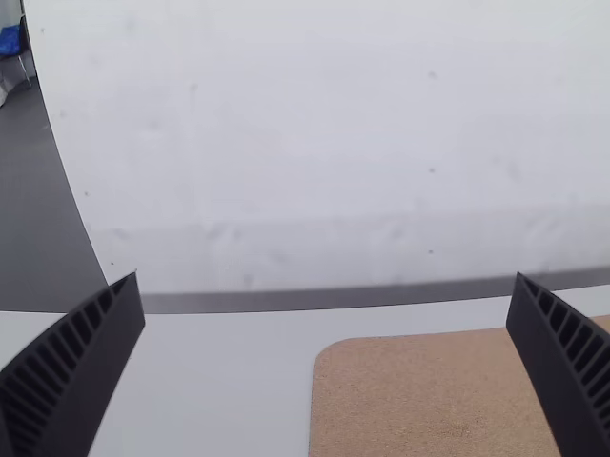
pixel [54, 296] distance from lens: 185.1 cm.
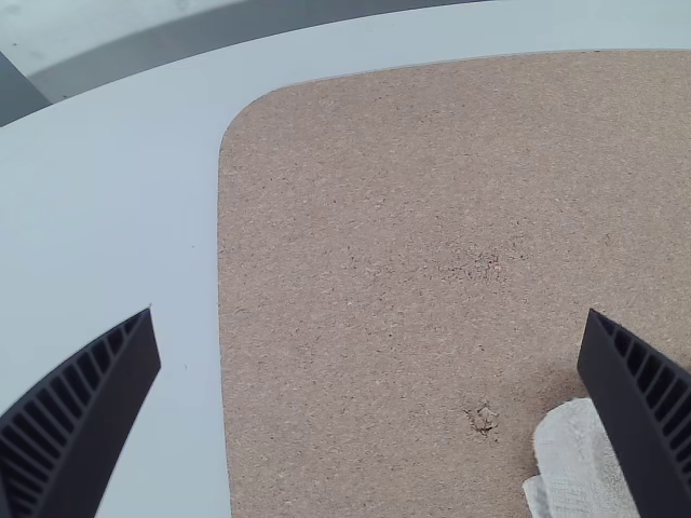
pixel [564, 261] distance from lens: 26.8 cm.
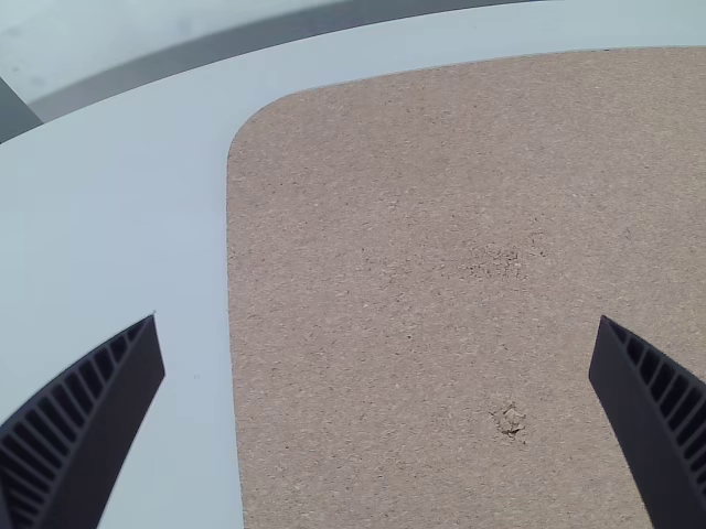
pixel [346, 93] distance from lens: 31.9 cm.
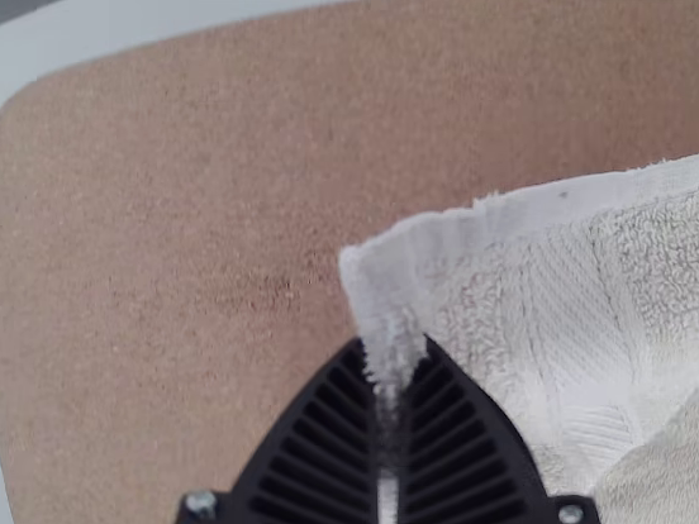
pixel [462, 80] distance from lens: 26.6 cm.
